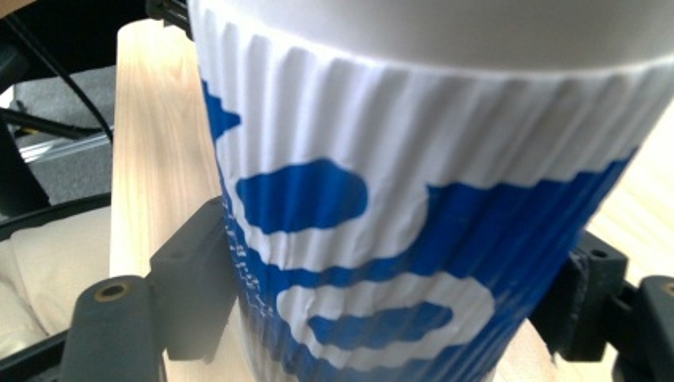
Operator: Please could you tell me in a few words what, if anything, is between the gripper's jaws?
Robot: A blue and white paper cup
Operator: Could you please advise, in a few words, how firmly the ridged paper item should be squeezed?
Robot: Gently, to avoid crushing it
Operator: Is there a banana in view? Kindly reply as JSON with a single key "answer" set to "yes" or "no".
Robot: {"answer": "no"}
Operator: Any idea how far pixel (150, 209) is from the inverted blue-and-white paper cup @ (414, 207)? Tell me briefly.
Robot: Straight line: 290 millimetres.
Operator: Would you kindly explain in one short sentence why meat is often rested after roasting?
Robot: Resting helps the meat keep its juices when it is cut.
